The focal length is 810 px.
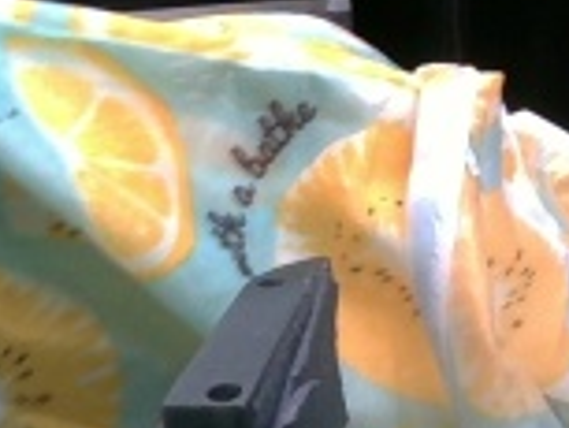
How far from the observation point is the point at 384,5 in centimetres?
163.1

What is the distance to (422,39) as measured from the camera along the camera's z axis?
67.26 inches

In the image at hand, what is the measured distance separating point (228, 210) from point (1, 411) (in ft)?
0.170

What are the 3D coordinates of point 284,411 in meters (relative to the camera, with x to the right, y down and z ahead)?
(0.000, 0.019, 0.077)

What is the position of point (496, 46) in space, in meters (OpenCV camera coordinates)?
(0.477, -0.376, 1.781)

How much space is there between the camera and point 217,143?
12.1 cm

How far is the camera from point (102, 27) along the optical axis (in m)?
0.130

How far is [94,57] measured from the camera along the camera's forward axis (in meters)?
0.129

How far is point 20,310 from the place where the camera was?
0.120 metres

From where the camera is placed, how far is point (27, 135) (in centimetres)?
12.8

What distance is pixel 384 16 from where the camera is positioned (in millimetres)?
1643

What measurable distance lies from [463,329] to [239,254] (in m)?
0.032

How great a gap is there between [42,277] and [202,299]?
24mm

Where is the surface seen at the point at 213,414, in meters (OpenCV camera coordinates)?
(-0.006, 0.017, 0.070)

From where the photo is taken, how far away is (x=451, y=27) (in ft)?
5.629
